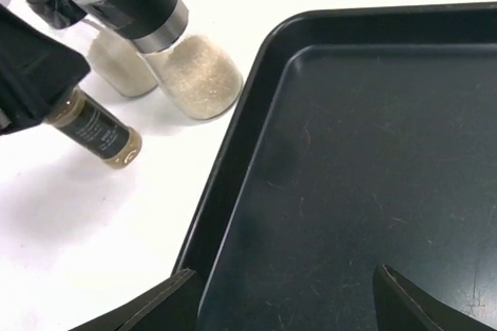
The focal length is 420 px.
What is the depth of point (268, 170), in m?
0.317
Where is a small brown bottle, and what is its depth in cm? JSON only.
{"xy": [78, 115], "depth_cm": 31.7}
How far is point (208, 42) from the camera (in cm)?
31.9
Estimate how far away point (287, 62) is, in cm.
34.8
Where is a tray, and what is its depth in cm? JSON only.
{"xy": [427, 141], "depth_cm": 28.2}
